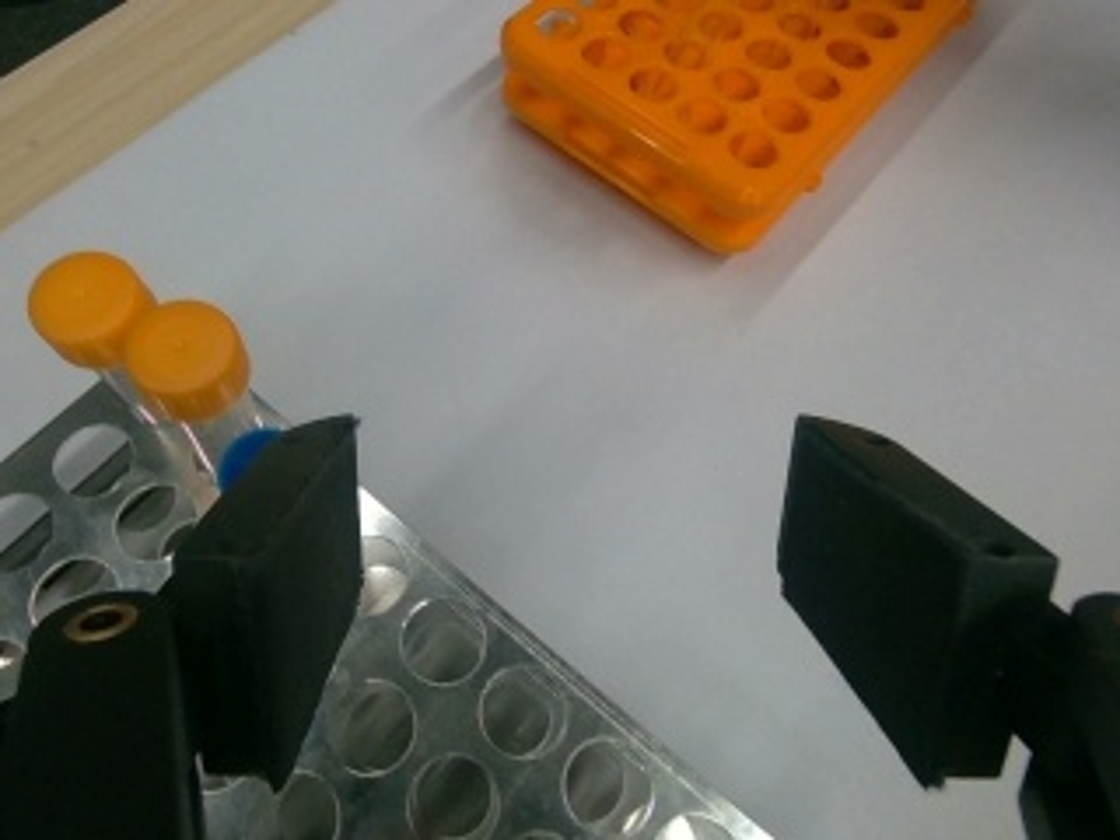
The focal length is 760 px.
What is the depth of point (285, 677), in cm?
7.3
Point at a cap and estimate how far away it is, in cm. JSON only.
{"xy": [89, 292], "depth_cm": 14.2}
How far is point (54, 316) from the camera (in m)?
0.14
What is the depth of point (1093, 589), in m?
0.26
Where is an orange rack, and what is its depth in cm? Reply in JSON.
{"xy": [708, 96], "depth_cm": 27.5}
